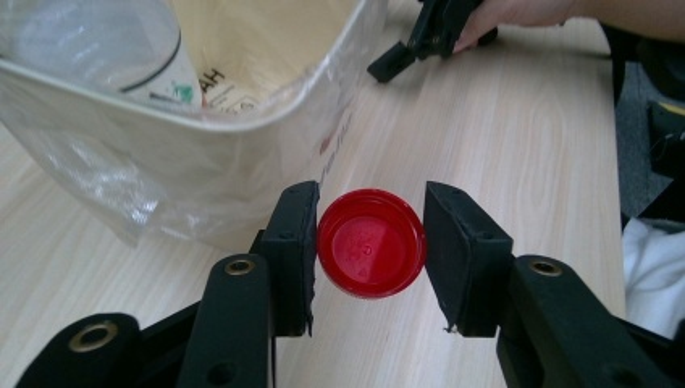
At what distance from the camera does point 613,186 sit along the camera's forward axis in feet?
0.94

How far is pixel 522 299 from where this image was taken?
0.217 ft

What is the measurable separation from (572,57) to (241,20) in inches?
13.22

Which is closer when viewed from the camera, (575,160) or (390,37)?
(575,160)

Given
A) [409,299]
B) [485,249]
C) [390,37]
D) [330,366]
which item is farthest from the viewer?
[390,37]

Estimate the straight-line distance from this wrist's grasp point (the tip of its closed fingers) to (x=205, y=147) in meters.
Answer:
0.06

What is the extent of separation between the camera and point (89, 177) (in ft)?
0.48

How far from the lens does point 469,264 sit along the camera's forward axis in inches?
2.97

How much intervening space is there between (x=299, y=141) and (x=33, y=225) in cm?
22.9

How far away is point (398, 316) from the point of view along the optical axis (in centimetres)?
22.3

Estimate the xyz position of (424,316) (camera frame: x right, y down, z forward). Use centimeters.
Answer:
(5.2, 7.8, 22.4)

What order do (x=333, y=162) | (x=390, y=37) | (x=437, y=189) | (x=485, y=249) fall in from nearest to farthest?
(x=485, y=249), (x=437, y=189), (x=333, y=162), (x=390, y=37)

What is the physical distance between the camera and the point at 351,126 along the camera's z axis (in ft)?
0.99

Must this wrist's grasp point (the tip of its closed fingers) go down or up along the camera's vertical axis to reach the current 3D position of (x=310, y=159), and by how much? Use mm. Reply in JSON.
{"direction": "up", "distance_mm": 23}

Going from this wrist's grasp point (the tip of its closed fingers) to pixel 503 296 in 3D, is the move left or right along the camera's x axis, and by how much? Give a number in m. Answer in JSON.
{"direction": "right", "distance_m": 0.026}

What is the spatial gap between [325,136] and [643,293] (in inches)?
10.71

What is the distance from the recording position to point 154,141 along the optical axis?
0.12 metres

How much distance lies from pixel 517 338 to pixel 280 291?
0.166ft

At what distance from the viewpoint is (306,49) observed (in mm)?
254

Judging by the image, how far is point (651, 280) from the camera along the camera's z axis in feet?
0.89

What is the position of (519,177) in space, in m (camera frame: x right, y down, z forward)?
(0.144, -0.014, 0.284)

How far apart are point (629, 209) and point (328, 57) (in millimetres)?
1209

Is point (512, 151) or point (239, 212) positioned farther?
point (512, 151)

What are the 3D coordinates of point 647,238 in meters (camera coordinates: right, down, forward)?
(0.270, 0.039, 0.308)

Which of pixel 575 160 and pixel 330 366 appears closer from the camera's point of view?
pixel 330 366

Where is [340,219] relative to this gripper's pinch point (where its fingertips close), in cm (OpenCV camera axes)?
(-1.0, -0.1, -1.5)
